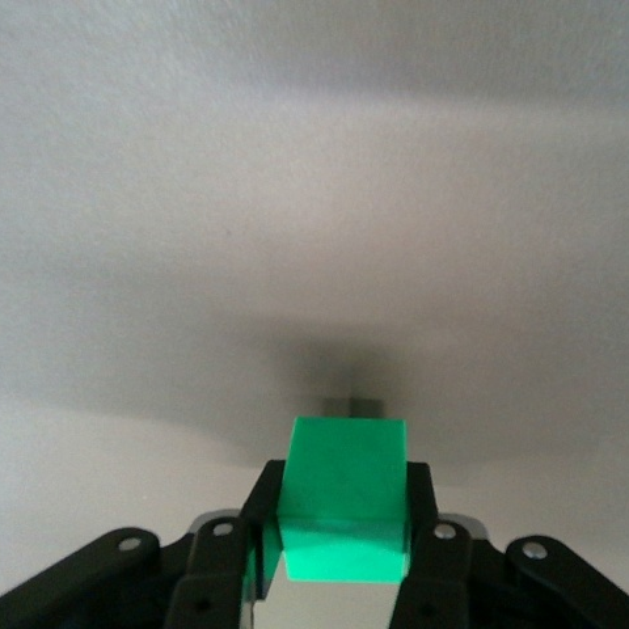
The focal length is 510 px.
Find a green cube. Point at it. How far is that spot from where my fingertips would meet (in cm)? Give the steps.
Where the fingertips would meet: at (344, 511), depth ≈ 16.4 cm
Green cube: at (346, 498), depth ≈ 13.5 cm
Forward = object depth - fingertip depth = 13.5 - 16.4 = -2.9 cm
Right of the fingertips ≈ 0.2 cm
Down from the fingertips ≈ -1.5 cm
Total distance = √(forward² + right² + down²) = √((-2.9)² + 0.2² + (-1.5)²) = 3.3 cm
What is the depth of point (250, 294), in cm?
14.6
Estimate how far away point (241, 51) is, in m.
0.108
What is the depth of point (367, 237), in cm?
13.2
